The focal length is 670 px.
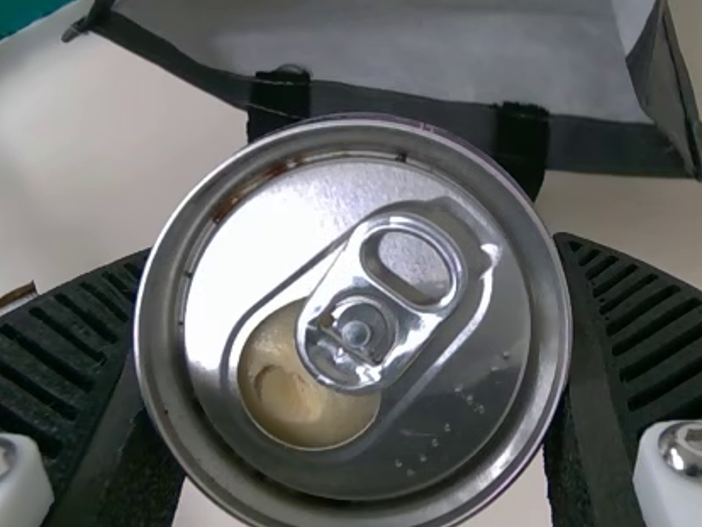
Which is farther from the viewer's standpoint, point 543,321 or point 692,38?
point 692,38

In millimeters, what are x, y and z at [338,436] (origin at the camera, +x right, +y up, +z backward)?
(-1, -22, -88)

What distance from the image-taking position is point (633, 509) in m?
0.07

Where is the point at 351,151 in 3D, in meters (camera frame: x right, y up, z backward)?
(0.000, 0.015, -0.089)

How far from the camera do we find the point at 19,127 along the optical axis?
0.52 m

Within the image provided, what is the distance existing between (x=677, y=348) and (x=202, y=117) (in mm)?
445

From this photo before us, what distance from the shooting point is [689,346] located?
0.269 feet

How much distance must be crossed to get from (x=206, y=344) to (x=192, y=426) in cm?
1.0

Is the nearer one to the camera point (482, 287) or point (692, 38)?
point (482, 287)

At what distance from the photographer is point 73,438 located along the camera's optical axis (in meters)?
0.08

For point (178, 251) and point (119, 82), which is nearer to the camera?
point (178, 251)

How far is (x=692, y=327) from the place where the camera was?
84mm

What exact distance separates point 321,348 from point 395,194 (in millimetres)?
22

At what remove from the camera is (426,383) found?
87mm

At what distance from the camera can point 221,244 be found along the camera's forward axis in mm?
91

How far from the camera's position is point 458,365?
86 millimetres

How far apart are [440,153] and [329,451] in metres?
0.04

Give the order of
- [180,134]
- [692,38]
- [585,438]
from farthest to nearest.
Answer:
[180,134] > [692,38] > [585,438]

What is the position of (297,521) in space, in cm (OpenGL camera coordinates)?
(-0.6, -3.3, -8.8)

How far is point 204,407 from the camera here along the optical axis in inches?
3.56

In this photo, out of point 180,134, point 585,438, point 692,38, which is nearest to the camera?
point 585,438

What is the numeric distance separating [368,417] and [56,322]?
45mm
